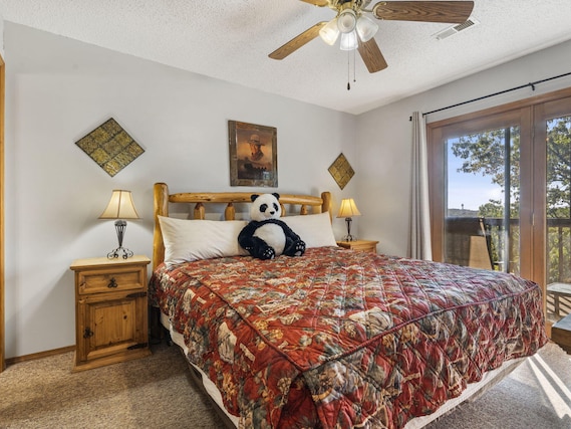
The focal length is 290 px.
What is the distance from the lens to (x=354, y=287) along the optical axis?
1487 mm

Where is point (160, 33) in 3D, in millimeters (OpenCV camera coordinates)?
(-992, -1430, 2322)

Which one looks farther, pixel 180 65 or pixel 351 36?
pixel 180 65

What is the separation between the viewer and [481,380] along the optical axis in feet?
4.49

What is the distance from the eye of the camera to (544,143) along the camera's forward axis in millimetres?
2549

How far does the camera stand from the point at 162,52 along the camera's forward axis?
2.60m

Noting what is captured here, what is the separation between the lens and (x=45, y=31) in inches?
91.5

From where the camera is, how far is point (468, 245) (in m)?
3.12

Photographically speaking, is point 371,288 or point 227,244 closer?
point 371,288

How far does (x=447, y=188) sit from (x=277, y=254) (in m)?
2.14

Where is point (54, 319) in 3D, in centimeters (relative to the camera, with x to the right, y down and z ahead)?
(-183, 84, 233)

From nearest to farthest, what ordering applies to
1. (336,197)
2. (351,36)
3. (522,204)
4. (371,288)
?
(371,288) → (351,36) → (522,204) → (336,197)

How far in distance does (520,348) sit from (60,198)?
3.30 meters

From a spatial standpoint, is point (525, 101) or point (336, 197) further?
point (336, 197)

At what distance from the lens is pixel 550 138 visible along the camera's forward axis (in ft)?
8.29

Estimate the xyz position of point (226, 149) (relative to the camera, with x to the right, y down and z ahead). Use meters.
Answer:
(-0.64, -0.70, 3.16)

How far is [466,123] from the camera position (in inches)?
122

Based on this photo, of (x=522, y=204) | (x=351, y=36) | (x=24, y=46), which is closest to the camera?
(x=351, y=36)

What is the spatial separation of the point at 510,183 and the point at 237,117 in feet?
9.28

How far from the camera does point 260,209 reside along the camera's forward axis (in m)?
2.81

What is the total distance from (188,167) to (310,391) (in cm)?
257

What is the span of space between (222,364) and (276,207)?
1.87 meters

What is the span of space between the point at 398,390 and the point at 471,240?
105 inches
